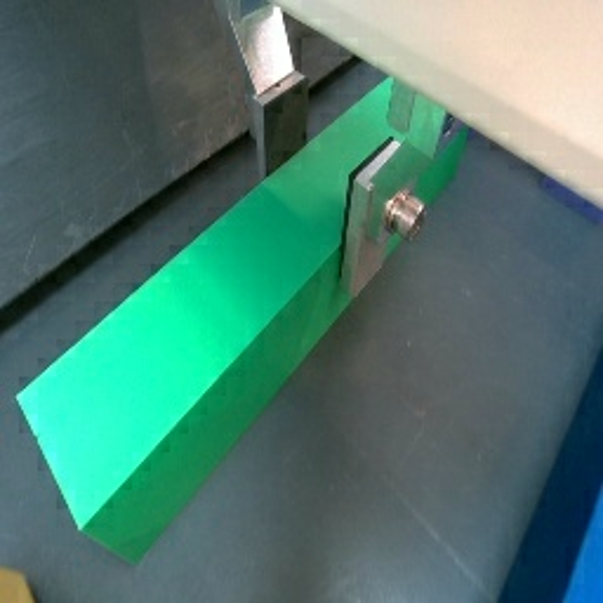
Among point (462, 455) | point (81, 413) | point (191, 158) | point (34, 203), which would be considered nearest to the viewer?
point (81, 413)

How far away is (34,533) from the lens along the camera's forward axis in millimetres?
117

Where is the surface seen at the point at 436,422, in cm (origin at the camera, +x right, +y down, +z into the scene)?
(5.2, 3.3, 13.5)

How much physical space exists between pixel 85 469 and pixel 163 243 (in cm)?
9.3

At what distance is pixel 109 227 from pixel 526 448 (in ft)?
0.598

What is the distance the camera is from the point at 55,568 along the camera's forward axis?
11.2 cm

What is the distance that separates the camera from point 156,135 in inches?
6.95

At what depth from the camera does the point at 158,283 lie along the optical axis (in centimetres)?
12.9

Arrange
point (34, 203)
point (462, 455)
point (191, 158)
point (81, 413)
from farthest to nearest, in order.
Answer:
point (191, 158) → point (34, 203) → point (462, 455) → point (81, 413)

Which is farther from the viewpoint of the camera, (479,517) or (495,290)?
(495,290)

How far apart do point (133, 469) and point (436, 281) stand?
5.23 inches

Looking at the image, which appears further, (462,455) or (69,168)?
(69,168)

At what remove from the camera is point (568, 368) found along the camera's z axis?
0.145 meters

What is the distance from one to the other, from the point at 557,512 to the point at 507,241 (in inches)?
4.05

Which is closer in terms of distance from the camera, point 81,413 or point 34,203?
point 81,413

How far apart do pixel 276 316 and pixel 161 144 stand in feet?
0.322

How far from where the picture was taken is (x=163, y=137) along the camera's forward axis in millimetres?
178

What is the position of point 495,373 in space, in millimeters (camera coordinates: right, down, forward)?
(79, 20, 144)

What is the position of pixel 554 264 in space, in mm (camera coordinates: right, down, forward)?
(121, -14, 170)

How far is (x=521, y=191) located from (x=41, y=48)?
0.232 metres

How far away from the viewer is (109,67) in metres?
0.165

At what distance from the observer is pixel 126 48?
0.169 m

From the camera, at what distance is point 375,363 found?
0.146 m
